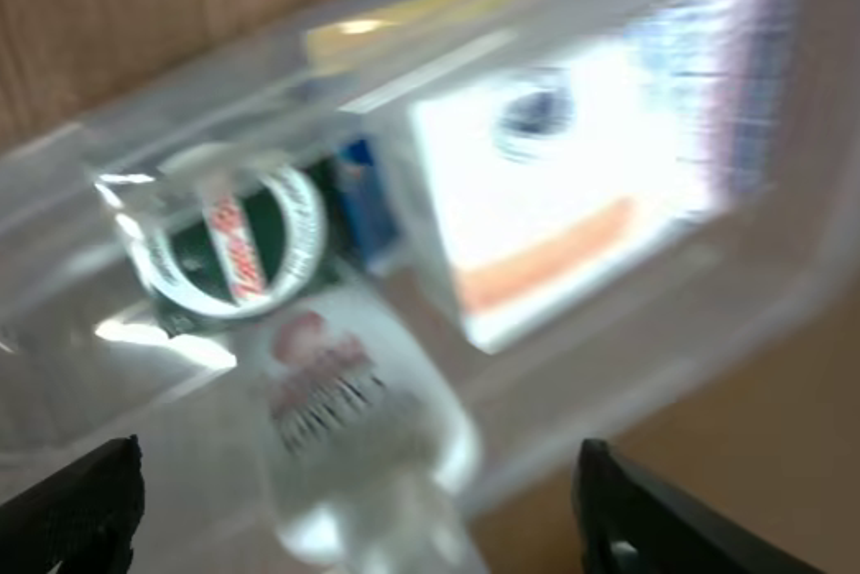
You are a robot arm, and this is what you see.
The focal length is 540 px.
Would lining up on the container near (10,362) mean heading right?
no
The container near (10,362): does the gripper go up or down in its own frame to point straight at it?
down
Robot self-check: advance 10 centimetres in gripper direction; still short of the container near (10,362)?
no
